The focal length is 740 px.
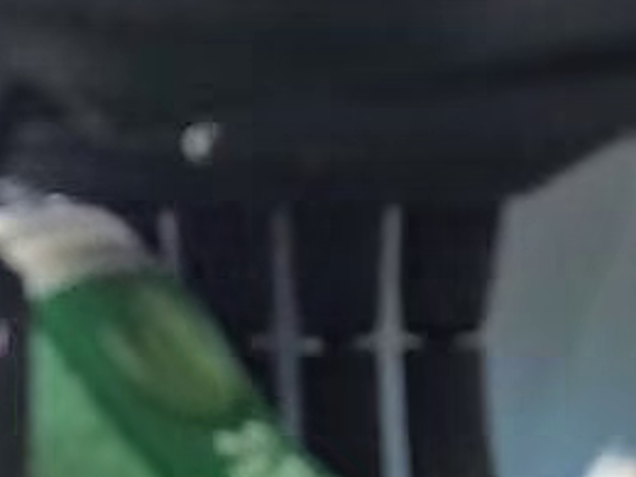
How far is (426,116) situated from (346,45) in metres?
0.011

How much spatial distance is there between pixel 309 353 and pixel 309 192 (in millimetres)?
48

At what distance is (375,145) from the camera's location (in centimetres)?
6.7

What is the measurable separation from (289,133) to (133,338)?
0.054m

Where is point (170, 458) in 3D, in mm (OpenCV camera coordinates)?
(-21, 31, 99)

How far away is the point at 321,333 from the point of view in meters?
0.126

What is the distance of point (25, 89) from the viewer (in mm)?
64

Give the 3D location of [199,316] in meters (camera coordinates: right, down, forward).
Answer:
(-0.019, 0.012, 0.115)

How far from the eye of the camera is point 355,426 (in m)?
0.126

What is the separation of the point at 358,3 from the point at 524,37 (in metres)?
0.014

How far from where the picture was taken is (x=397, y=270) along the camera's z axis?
0.127m

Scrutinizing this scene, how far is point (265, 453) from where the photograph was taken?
103 mm

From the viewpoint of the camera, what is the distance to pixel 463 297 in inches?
4.93

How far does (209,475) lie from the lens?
99 mm

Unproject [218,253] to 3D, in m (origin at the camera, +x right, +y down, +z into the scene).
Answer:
(-0.016, 0.003, 0.119)

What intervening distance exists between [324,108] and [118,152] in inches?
1.11

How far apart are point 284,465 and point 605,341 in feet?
1.164

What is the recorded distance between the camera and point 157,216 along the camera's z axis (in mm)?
115
